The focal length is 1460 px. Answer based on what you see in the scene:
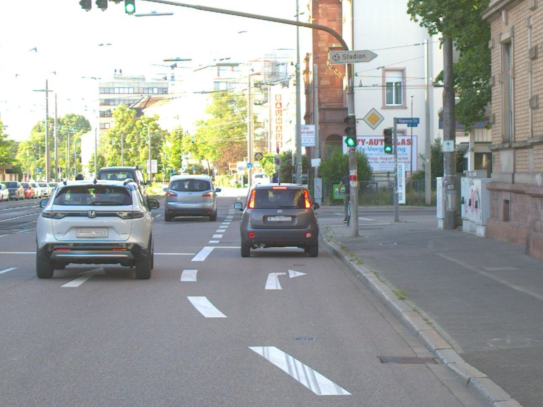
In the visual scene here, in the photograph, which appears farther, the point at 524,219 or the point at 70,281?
the point at 524,219

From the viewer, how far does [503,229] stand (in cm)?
3338

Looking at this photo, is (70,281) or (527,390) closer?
(527,390)

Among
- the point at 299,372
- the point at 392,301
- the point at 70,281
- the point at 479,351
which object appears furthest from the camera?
the point at 70,281

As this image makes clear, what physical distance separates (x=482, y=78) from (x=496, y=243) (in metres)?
10.3

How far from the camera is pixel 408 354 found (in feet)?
41.8

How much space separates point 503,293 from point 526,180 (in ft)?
41.5

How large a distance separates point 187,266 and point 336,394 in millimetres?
15344

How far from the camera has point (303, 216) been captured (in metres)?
29.3

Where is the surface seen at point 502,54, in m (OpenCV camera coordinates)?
(5.89, -3.78, 37.48)

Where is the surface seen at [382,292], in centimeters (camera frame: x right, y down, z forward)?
(151, 121, 2003)

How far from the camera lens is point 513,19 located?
32581mm

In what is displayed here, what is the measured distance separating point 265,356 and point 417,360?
130 cm

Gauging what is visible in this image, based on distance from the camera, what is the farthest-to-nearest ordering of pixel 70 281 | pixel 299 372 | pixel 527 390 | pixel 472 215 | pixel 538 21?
pixel 472 215 > pixel 538 21 > pixel 70 281 > pixel 299 372 > pixel 527 390

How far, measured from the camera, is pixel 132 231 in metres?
21.6

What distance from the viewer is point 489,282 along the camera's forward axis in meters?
19.8

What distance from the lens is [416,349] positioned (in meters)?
13.2

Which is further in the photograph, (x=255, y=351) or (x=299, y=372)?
(x=255, y=351)

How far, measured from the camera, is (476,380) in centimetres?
1103

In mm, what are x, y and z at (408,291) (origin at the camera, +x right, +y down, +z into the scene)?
(1726, 1103, 18468)

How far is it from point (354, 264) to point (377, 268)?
3.07m

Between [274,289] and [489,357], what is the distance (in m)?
8.07

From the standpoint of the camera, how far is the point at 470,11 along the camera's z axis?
116 feet
